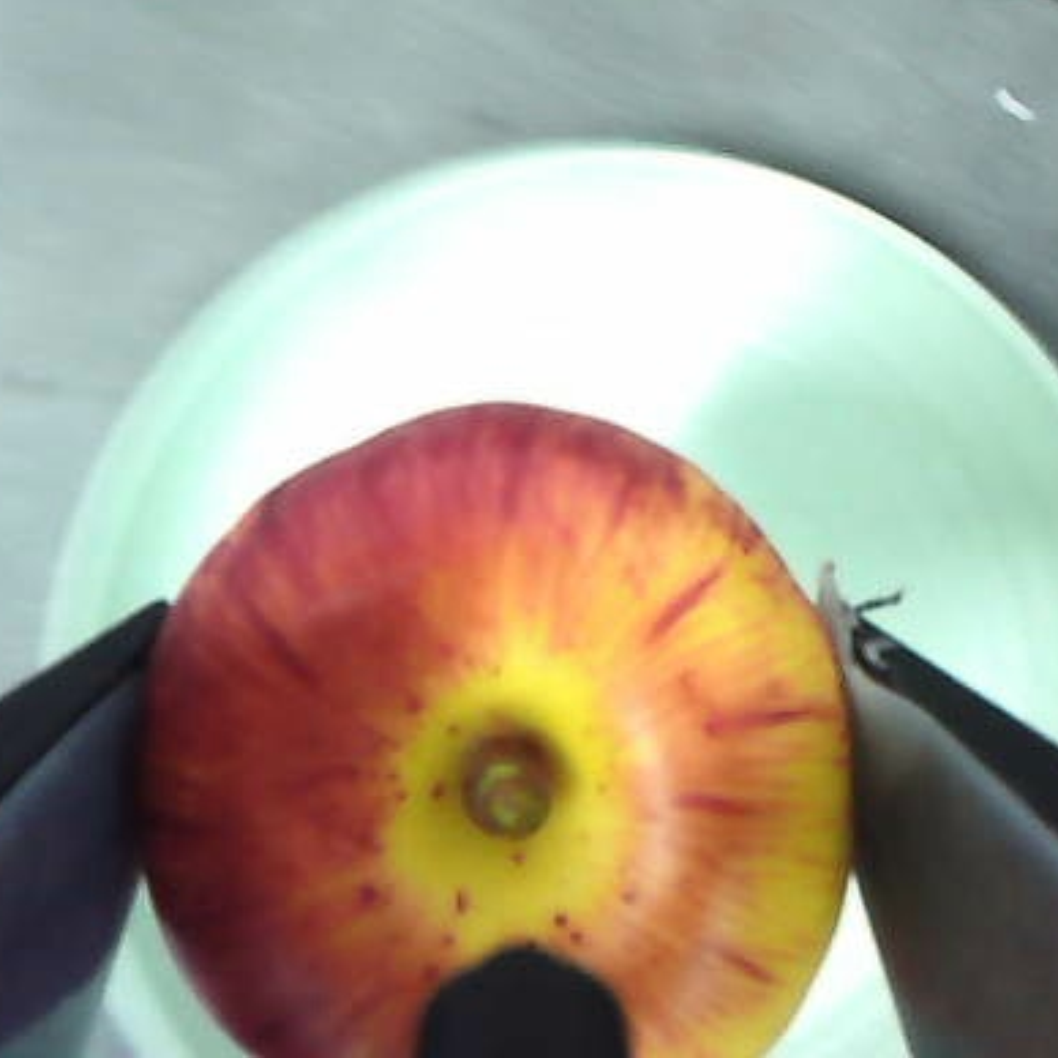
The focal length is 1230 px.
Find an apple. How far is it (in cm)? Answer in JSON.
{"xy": [497, 688], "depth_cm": 10.3}
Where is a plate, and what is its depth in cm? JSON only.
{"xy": [704, 301], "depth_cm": 25.0}
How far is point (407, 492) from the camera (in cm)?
11.1
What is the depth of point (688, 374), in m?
0.253
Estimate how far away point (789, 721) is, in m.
0.108
